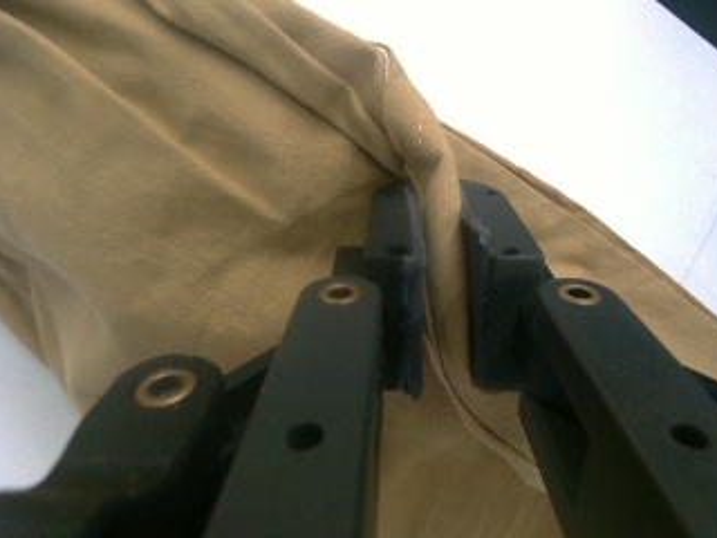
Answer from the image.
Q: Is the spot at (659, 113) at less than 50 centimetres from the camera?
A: yes
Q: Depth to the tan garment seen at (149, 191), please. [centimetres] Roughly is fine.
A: From where the picture was taken, the tan garment seen at (149, 191) is about 12 centimetres away.
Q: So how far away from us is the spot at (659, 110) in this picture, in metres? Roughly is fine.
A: Relative to the camera, the spot at (659, 110) sits at a depth of 0.30 metres.
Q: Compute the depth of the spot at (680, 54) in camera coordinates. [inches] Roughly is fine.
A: The camera is separated from the spot at (680, 54) by 14 inches.
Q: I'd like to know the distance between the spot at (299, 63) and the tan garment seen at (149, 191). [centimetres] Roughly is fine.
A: Measured point to point, the spot at (299, 63) and the tan garment seen at (149, 191) are 5 centimetres apart.
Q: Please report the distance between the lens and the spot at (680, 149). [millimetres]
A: The spot at (680, 149) sits 289 millimetres from the camera.
